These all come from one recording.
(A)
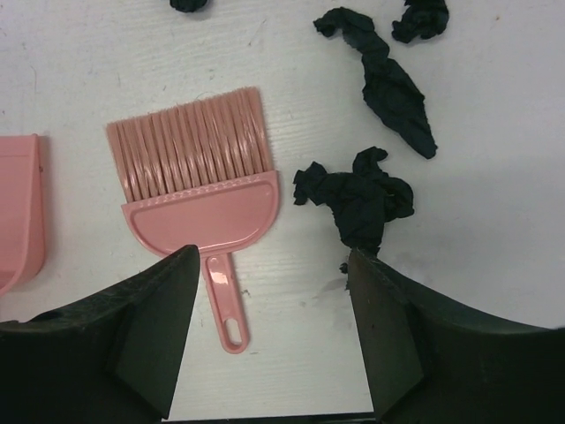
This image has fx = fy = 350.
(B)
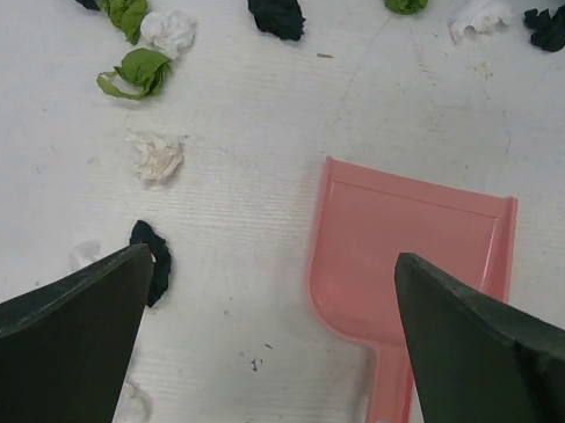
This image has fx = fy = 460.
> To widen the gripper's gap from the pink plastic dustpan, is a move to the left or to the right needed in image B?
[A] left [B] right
A
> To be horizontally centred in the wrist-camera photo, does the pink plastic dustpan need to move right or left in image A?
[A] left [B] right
B
